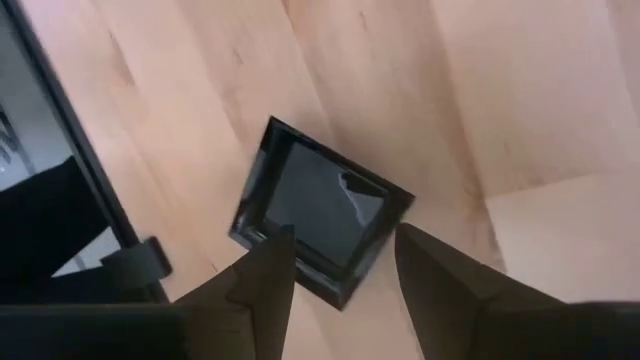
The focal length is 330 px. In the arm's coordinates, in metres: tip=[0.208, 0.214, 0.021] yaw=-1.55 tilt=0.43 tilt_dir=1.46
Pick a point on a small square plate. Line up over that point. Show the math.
Small square plate: at (320, 216)
Going straight down, the gripper lands at: (370, 211)
Error right in the picture ≈ -0.021 m
Error up in the picture ≈ -0.006 m
Picture right, in the arm's axes = (cos(yaw), sin(yaw)) = (cos(-1.55), sin(-1.55)) = (0.021, -1.000)
Picture up, in the arm's axes = (-sin(yaw), cos(yaw)) = (1.000, 0.021)
Move = error right × picture right + error up × picture up = -0.021 × (0.021, -1.000) + (-0.006) × (1.000, 0.021) = (-0.006, 0.021) m
Goal = tip + move = (0.208, 0.214) + (-0.006, 0.021) = (0.202, 0.235) m
Length of the move = √((-0.006)² + 0.021²) = 0.022 m
Lined up to begin with (within 0.02 m)? 0.022 ≥ 0.02, so no
